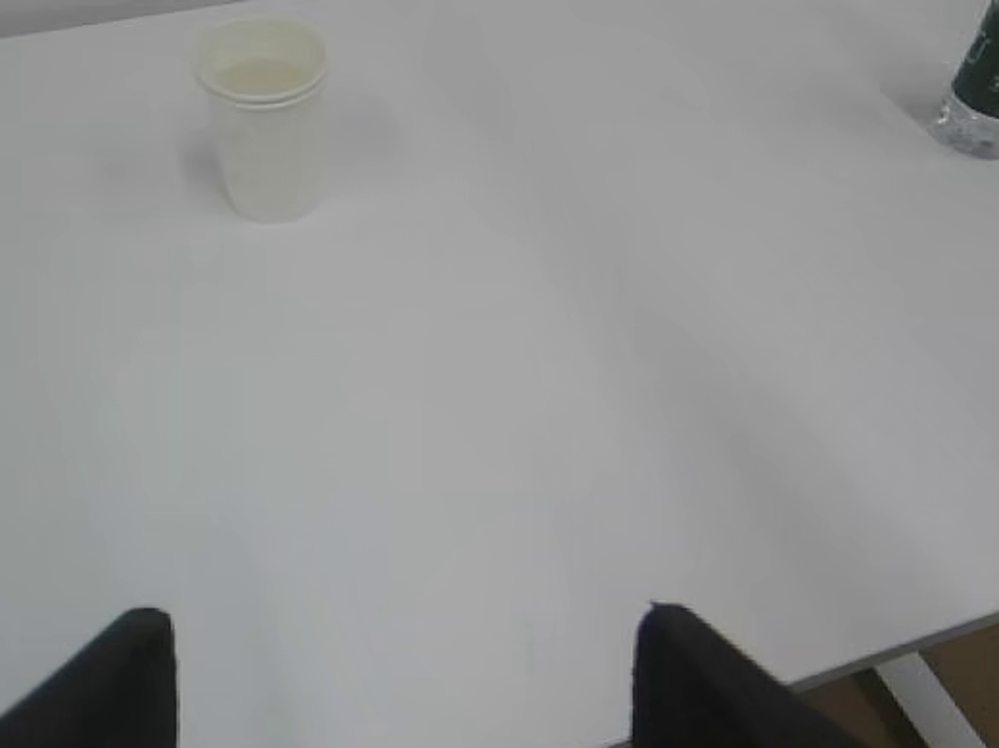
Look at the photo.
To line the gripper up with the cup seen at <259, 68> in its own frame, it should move 7.3 cm left and 7.4 cm up.
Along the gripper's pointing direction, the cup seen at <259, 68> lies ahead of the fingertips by 42.8 cm.
